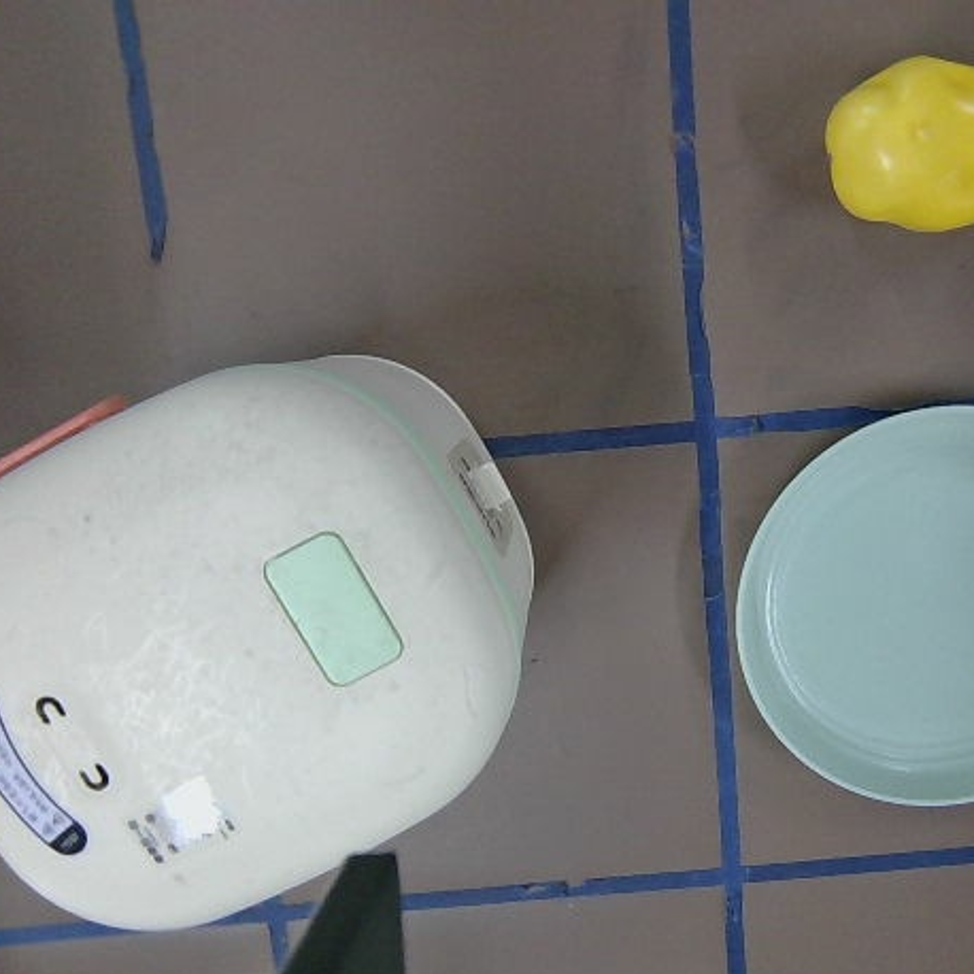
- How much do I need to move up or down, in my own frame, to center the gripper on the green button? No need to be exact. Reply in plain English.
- Looks like 25 mm up.
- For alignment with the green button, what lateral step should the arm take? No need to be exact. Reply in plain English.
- Close to 105 mm left.
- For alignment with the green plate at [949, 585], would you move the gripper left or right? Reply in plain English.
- Right, I think.
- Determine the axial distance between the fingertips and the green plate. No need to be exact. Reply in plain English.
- Around 332 mm to go.
